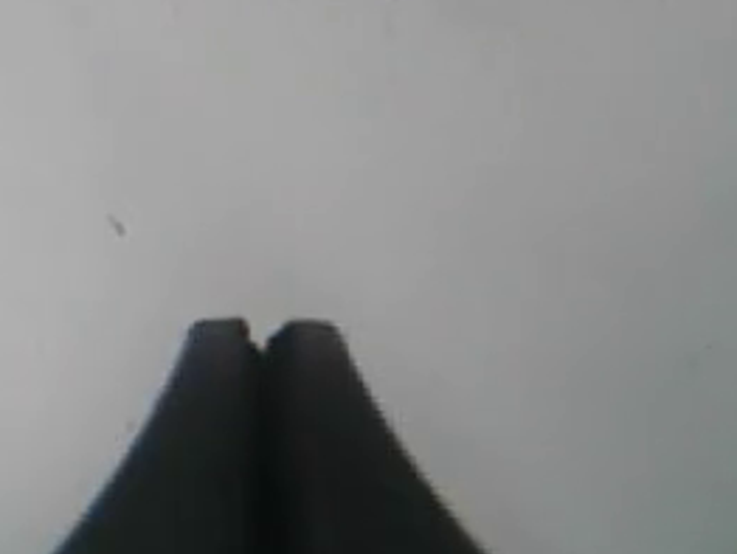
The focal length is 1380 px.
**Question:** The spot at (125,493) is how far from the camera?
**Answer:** roughly 3.5 inches

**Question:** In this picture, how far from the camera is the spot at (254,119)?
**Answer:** roughly 9.0 inches

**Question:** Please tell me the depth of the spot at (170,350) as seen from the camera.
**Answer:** roughly 9.6 inches

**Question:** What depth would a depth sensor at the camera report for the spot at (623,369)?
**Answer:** roughly 10.7 inches

